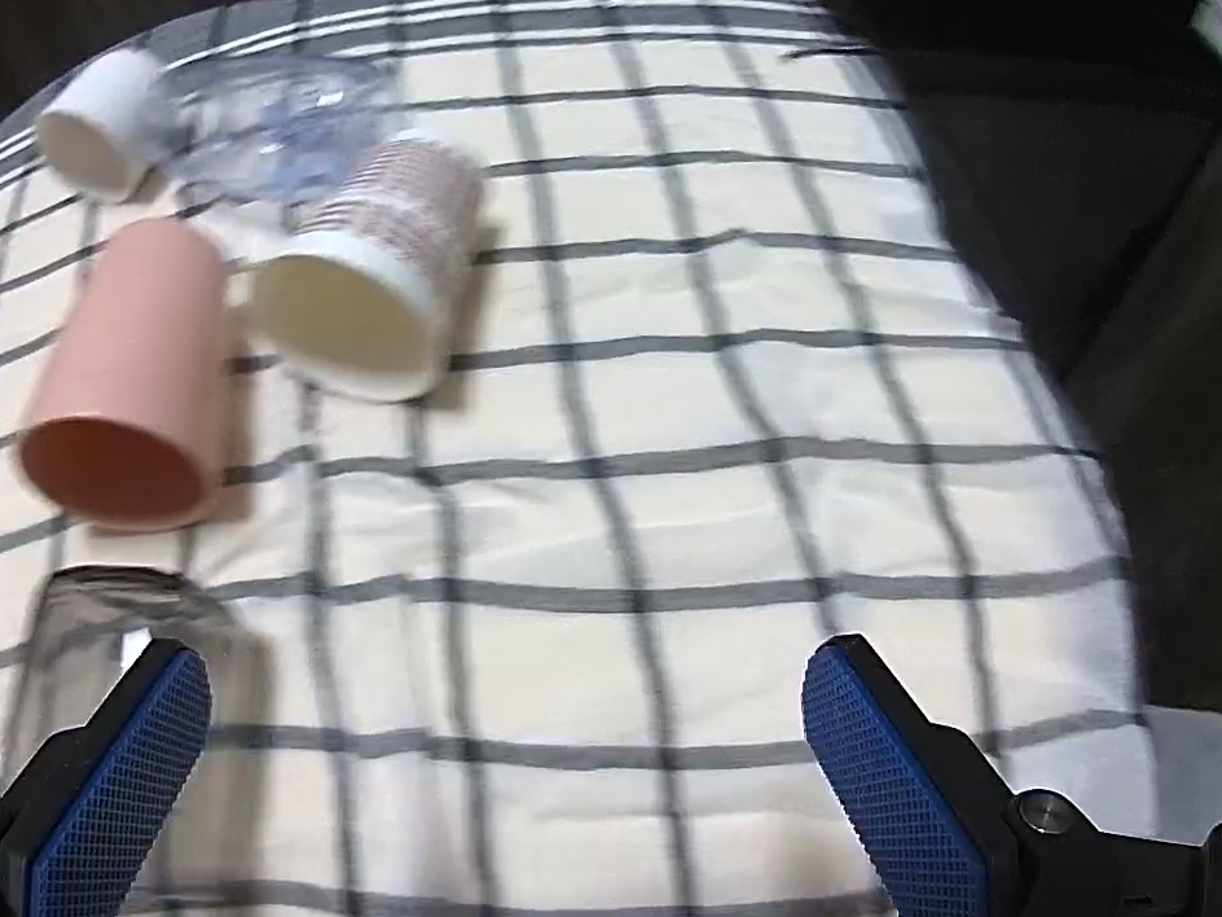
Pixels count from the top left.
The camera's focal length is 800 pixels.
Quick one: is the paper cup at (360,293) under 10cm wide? Yep
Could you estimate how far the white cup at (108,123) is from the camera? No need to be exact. 34cm
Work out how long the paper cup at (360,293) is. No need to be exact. 10cm
